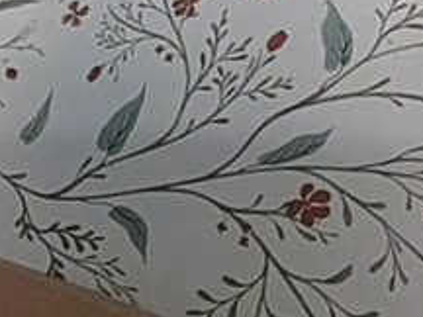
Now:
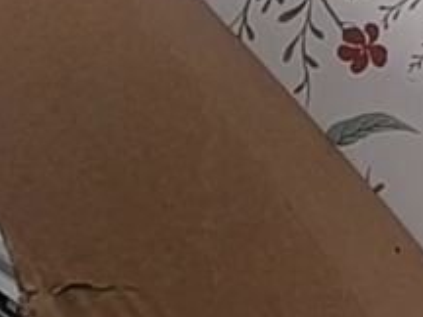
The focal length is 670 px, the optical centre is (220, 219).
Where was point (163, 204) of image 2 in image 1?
moved
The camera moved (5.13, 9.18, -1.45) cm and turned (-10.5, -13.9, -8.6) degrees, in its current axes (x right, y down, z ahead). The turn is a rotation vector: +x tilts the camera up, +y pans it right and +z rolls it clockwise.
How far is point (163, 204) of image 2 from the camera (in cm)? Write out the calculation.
Same point in image 1: it moved, so can't triangulate
Estimated depth: about 11.3 cm
